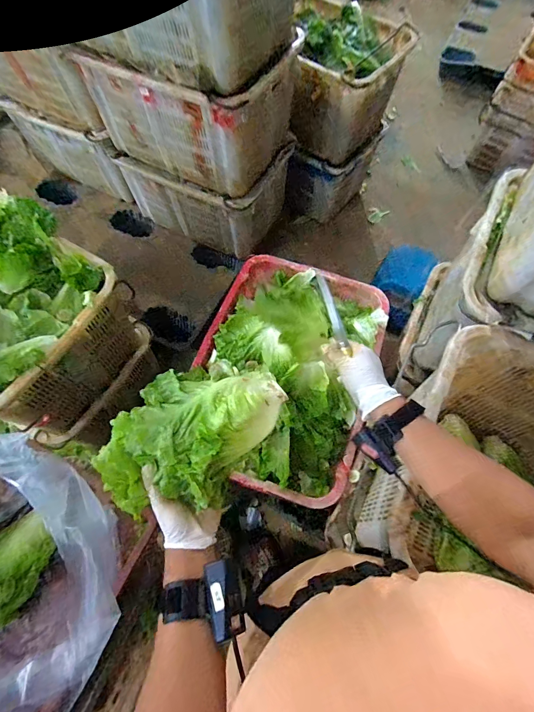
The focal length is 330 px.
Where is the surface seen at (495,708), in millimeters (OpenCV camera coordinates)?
(120, 186, 176)

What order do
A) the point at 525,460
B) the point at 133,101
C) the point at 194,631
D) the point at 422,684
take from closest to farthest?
the point at 422,684 → the point at 194,631 → the point at 525,460 → the point at 133,101

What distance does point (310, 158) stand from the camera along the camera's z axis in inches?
58.10

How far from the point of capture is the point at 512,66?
1571 mm

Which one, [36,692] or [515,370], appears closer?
[36,692]

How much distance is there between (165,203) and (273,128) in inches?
20.79

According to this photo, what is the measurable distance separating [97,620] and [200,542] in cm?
21.7

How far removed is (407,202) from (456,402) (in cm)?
159.2

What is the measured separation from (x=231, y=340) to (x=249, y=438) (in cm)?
54.2

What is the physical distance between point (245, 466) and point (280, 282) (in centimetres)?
60.3

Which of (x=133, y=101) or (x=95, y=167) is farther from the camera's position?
(x=95, y=167)

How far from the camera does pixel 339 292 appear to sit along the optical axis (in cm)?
108.9

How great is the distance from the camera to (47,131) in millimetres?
1417

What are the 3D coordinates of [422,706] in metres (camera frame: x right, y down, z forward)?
(0.085, 0.192, 0.183)

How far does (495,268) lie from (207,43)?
0.848 metres

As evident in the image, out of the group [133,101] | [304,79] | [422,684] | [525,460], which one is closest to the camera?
[422,684]

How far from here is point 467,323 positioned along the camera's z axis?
0.692 m

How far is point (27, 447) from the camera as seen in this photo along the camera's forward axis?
21.32 inches

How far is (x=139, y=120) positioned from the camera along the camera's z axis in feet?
3.638

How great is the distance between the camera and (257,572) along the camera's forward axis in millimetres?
1073

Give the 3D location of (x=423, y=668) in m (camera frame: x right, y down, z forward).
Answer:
(0.094, 0.188, 0.201)

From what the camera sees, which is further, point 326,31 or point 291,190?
point 291,190

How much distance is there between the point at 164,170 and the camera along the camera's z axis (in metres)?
1.226
